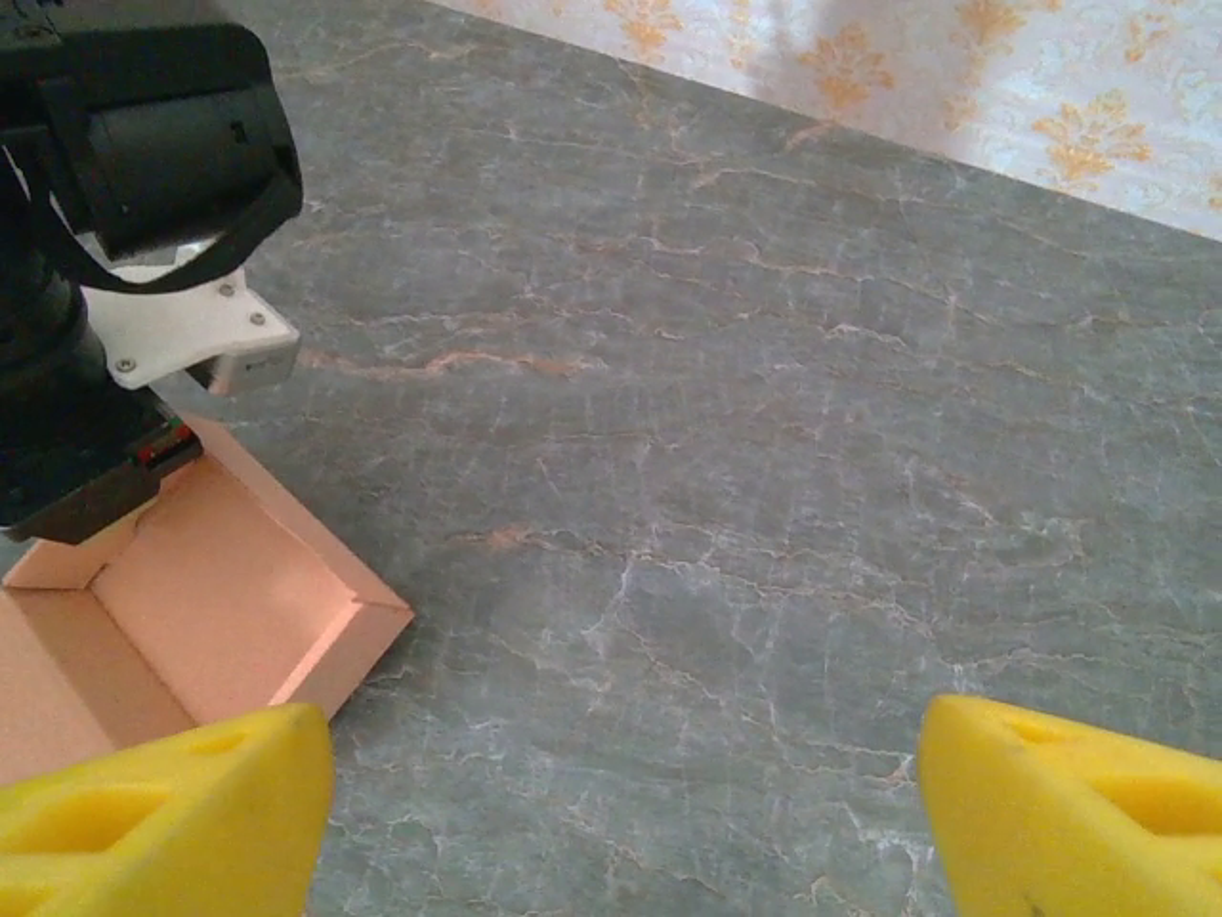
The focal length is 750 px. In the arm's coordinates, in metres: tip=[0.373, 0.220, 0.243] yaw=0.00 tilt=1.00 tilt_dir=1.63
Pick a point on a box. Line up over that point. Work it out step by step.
Box: at (214, 606)
Where the gripper would land: (669, 848)
Offset right in the picture ≈ -0.201 m
Offset up in the picture ≈ 0.097 m
Picture right, in the arm's axes = (cos(yaw), sin(yaw)) = (cos(0.00), sin(0.00)) = (1.000, 0.000)
Picture up, in the arm's axes = (-sin(yaw), cos(yaw)) = (0.000, 1.000)
Move = offset right · picture right + offset up · picture up = -0.201 · (1.000, 0.000) + 0.097 · (0.000, 1.000) = (-0.201, 0.097) m
Target = tip + move = (0.373, 0.220) + (-0.201, 0.097) = (0.172, 0.317) m
Distance to move = √((-0.201)² + 0.097²) = 0.223 m
Lined up before the move (within 0.02 m)? 0.223 ≥ 0.02, so no
